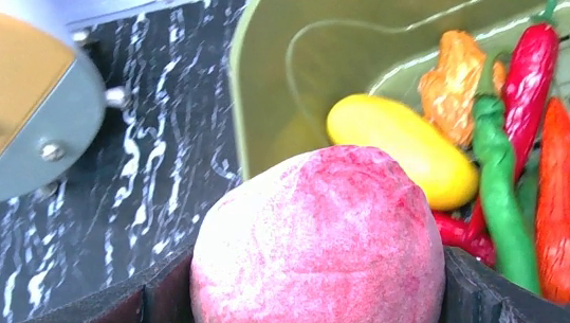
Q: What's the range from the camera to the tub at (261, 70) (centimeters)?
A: 29.6 cm
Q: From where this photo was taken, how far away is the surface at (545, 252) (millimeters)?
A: 263 mm
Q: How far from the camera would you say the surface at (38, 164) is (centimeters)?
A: 55.3 cm
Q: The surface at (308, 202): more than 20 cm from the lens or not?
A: No
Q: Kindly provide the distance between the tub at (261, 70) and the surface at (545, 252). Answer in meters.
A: 0.211 m
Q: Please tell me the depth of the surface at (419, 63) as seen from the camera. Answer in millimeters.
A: 371 mm
